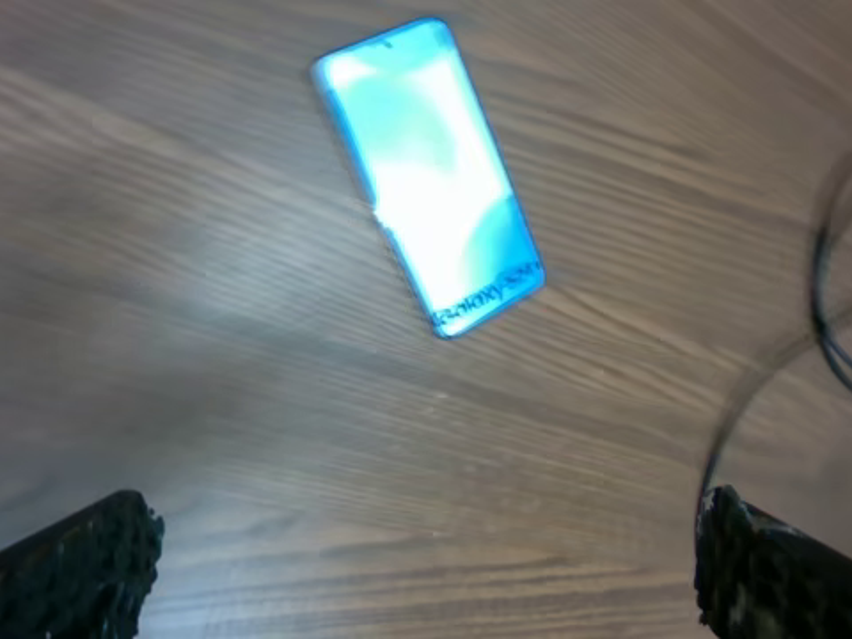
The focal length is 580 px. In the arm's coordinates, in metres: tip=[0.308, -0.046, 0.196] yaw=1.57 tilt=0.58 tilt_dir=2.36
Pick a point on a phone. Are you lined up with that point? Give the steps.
Phone: at (394, 87)
Going straight down, the gripper lands at: (254, 366)
Offset right in the picture ≈ 0.068 m
Offset up in the picture ≈ 0.140 m
Picture right, in the arm's axes = (cos(yaw), sin(yaw)) = (cos(1.57), sin(1.57)) = (0.001, 1.000)
Picture up, in the arm's axes = (-sin(yaw), cos(yaw)) = (-1.000, 0.001)
Move = offset right * picture right + offset up * picture up = 0.068 * (0.001, 1.000) + 0.140 * (-1.000, 0.001) = (-0.140, 0.068) m
New position = tip + move = (0.308, -0.046) + (-0.140, 0.068) = (0.168, 0.022) m
Length of the move = sqrt((-0.140)^2 + 0.068^2) = 0.156 m
Lined up (within 0.02 m)? 0.156 >= 0.02, so no
